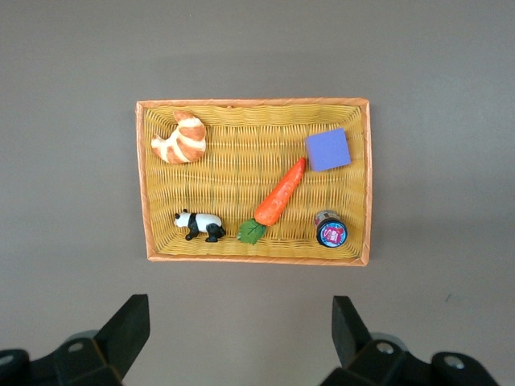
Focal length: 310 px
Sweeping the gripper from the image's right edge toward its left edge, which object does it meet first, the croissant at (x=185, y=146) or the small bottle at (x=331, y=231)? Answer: the small bottle
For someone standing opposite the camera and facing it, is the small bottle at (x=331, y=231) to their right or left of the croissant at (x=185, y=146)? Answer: left
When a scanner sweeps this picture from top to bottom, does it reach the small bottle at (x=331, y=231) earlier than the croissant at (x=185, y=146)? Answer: no
